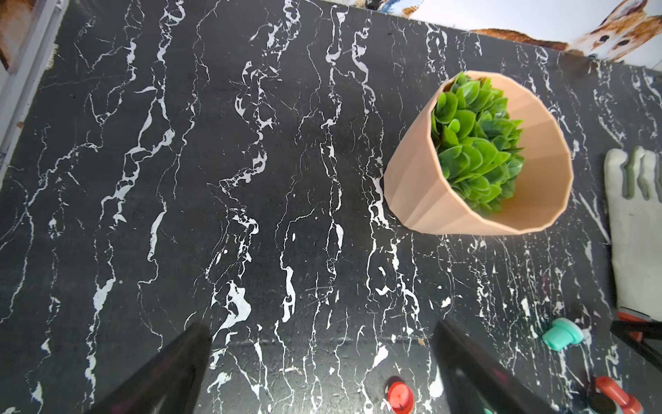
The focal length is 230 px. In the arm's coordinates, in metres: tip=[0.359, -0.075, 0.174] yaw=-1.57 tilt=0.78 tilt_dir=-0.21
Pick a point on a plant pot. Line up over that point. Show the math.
Plant pot: pixel (477, 153)
Spot straight below the gripper: (294, 297)
Error right in the picture ≈ 0.127 m
Error up in the picture ≈ 0.104 m
Picture right, in the arm's axes = (cos(yaw), sin(yaw)) = (cos(-1.57), sin(-1.57)) = (0.001, -1.000)
Picture up, in the arm's axes = (-sin(yaw), cos(yaw)) = (1.000, 0.001)
Move = error right · picture right + error up · picture up = 0.127 · (0.001, -1.000) + 0.104 · (1.000, 0.001) = (0.104, -0.127) m
Goal = tip + move = (0.359, -0.075) + (0.104, -0.127) = (0.463, -0.202) m
Distance to move = √(0.104² + (-0.127)²) = 0.164 m
Already lined up (within 0.02 m)? 0.164 ≥ 0.02, so no
